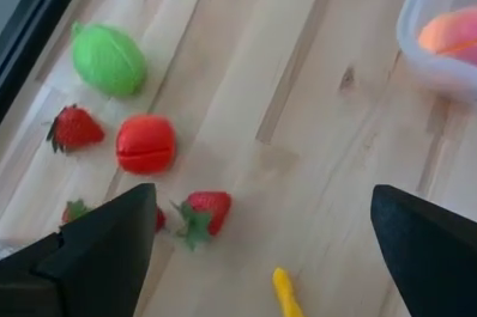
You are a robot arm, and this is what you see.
measured depth of the red ball	27.2 centimetres
the red ball width (real)	4.1 centimetres
